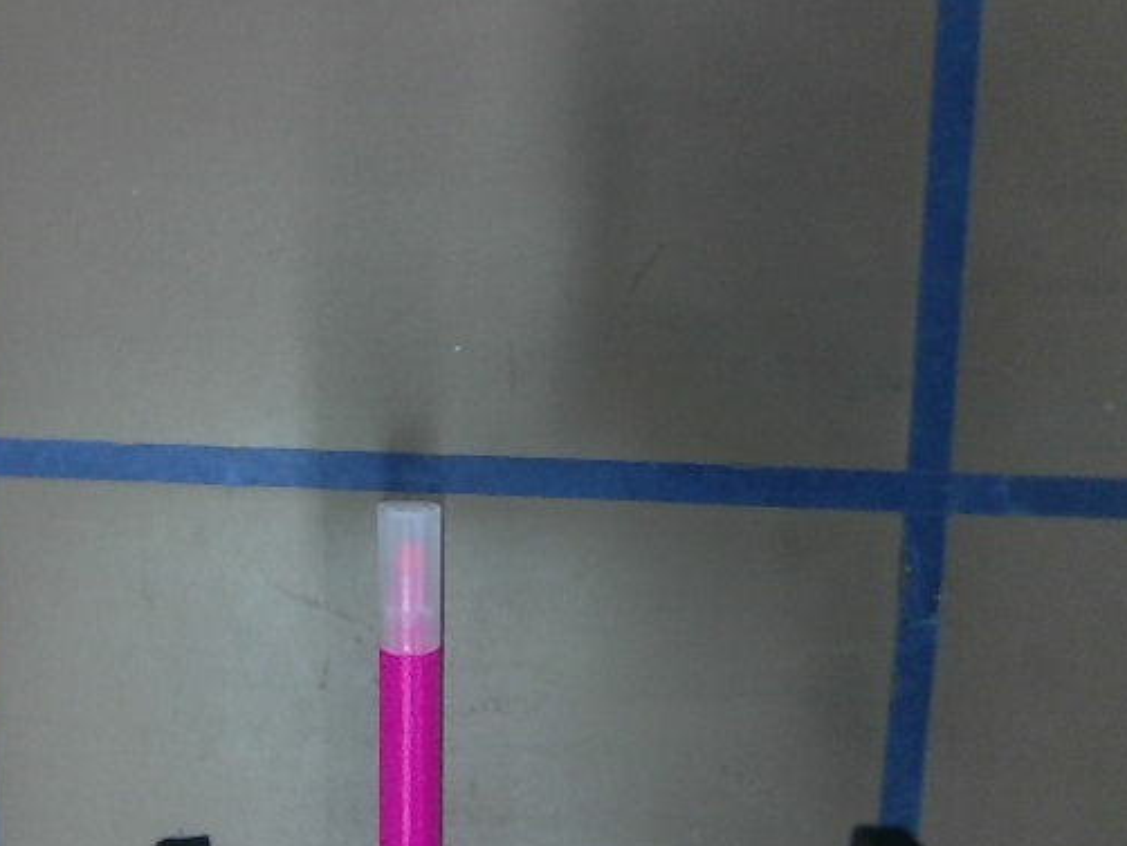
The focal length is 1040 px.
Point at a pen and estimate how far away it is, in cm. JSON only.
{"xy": [409, 523], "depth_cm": 25.4}
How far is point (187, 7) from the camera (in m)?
0.247
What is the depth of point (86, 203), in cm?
25.6
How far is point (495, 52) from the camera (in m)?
0.243
